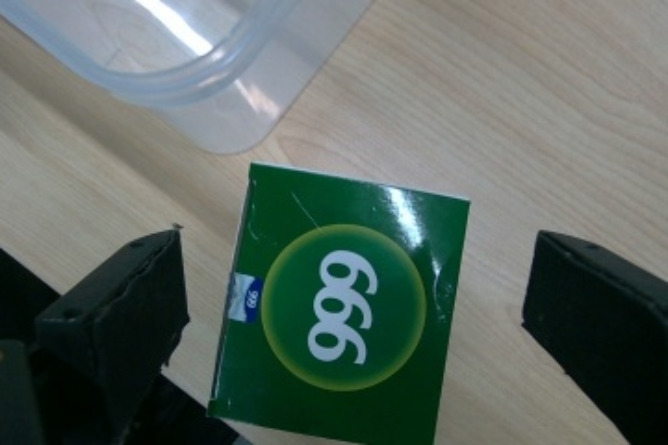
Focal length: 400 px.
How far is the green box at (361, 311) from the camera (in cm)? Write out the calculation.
True span ≈ 7.5 cm
Opposite edges: (228, 289), (450, 327)
Span in pixels = sqrt((450 - 228)^2 + (327 - 289)^2) = 225 px
Depth = focal length * true span / span in pixels = 400 * 7.5 / 225 = 13.3 cm
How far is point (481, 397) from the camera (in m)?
0.205
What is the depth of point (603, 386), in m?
0.073
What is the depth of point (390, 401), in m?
0.133
